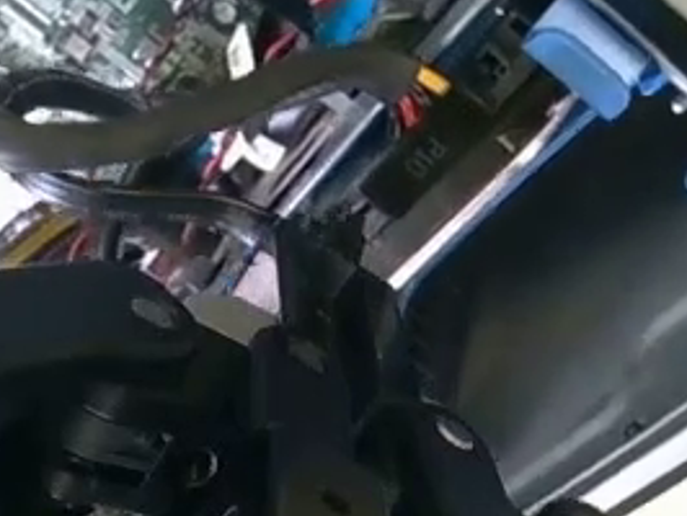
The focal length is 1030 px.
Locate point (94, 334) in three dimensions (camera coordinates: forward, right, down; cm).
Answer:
(10.5, -2.6, 0.8)

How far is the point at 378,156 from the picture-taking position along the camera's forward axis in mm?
165

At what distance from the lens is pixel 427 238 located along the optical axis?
17.0 cm

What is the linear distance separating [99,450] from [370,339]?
0.042 m

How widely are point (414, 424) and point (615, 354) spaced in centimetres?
9.0

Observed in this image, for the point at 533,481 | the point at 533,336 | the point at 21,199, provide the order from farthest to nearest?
the point at 21,199 → the point at 533,336 → the point at 533,481

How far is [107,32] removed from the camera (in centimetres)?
30.9

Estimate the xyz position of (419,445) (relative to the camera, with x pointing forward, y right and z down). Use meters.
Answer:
(0.119, 0.009, 0.022)

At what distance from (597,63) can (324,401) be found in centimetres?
6.3

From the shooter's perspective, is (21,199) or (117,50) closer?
(117,50)

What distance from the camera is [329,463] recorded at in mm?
100

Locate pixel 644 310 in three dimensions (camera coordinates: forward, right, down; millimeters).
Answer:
(204, 59, 11)

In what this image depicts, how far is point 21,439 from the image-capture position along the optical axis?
0.343ft

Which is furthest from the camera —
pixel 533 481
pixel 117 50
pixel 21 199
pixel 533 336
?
pixel 21 199

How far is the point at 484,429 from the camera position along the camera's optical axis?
22.5 cm

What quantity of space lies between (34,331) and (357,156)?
0.275 feet

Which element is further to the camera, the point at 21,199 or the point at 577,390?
the point at 21,199

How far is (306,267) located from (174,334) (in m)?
0.037

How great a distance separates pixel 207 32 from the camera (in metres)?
0.302

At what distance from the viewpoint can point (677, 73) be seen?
14.9 cm

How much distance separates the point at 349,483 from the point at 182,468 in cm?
2.5

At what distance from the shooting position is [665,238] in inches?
8.56
